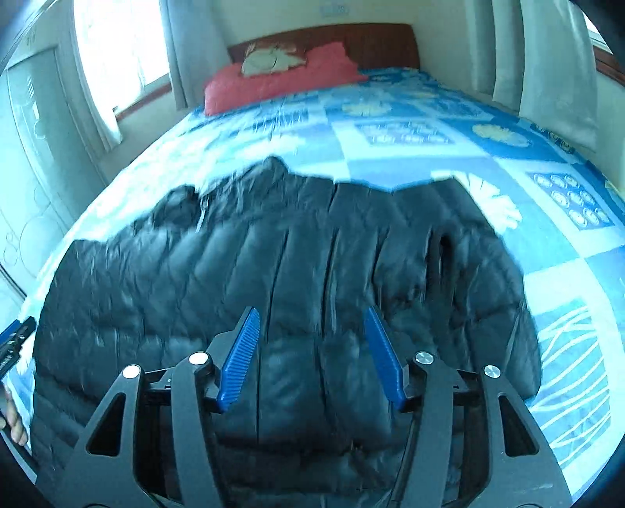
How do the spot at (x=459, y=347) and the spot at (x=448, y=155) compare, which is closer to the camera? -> The spot at (x=459, y=347)
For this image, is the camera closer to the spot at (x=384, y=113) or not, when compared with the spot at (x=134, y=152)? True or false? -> True
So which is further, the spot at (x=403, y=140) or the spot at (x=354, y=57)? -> The spot at (x=354, y=57)
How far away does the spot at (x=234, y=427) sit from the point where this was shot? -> ~4.3 inches
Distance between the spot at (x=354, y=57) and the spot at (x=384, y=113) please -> ~38.8 inches
